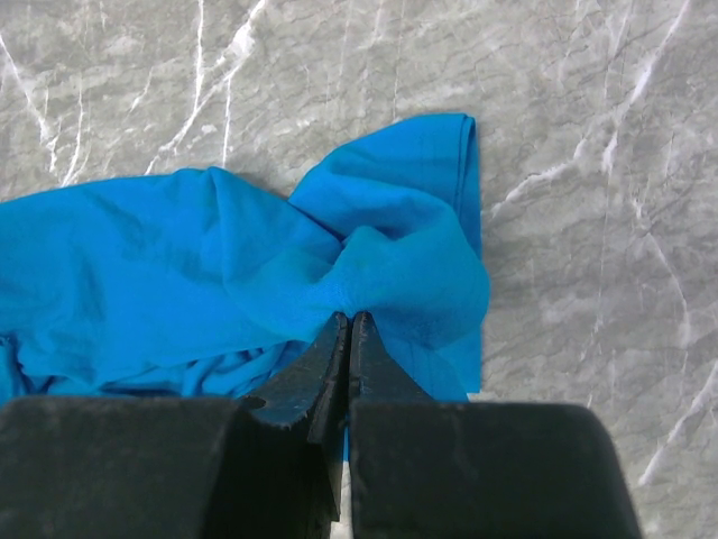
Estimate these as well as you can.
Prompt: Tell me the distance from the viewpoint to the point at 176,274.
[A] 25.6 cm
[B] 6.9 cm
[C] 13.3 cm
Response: [A]

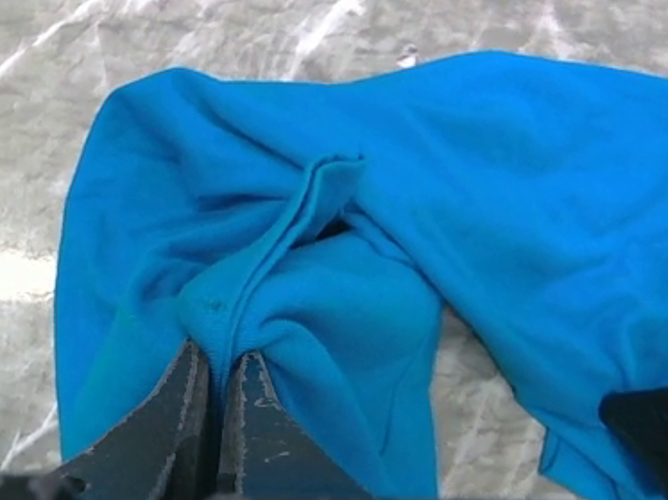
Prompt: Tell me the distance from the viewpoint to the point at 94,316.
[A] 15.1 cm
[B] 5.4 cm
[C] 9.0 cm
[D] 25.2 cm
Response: [D]

